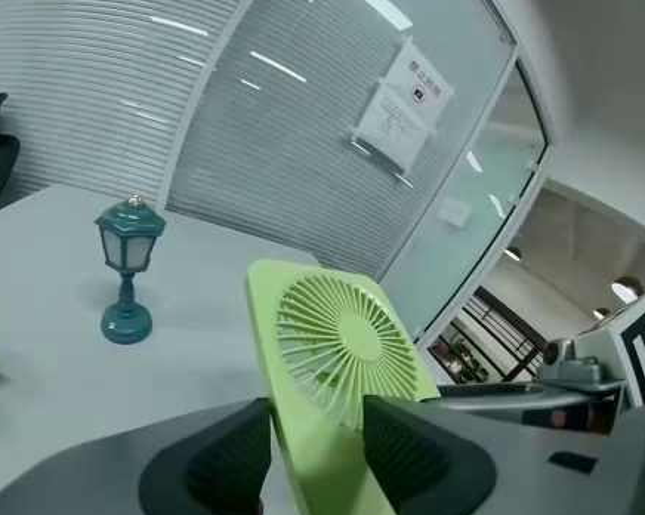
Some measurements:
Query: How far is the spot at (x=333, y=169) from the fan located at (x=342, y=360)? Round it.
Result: 0.83 m.
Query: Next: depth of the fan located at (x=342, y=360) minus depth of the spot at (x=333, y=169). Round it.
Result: -0.73 m.
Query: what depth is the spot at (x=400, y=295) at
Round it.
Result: 2.09 m.
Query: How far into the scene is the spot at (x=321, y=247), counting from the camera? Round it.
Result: 0.98 m.
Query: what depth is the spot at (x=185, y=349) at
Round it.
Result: 0.27 m.
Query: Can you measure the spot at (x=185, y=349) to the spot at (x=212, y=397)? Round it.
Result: 0.08 m.
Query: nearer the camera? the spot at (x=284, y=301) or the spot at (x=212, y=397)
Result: The spot at (x=284, y=301).
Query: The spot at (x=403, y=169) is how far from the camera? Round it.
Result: 0.94 m.
